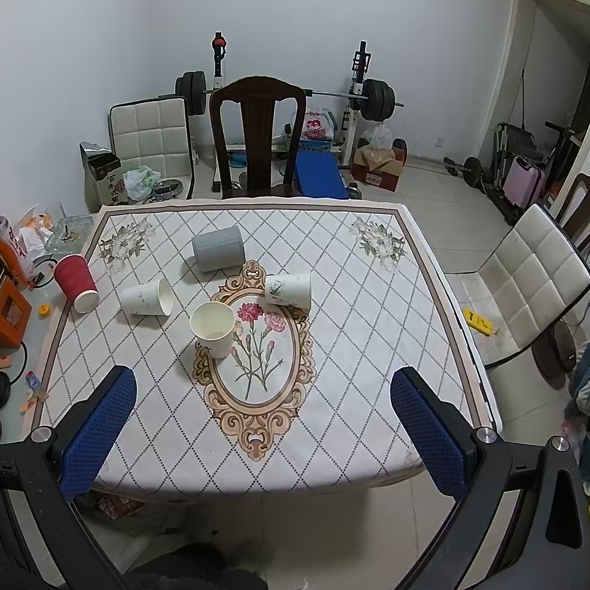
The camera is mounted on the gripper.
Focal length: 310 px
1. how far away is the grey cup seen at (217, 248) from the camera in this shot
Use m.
about 0.607 m
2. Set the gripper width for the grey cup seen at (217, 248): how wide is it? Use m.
about 0.101 m
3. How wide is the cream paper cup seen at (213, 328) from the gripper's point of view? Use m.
about 0.069 m
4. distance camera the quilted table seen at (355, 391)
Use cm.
about 49.3 cm
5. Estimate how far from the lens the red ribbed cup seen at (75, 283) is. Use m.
about 0.547 m
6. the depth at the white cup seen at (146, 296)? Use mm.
about 538 mm
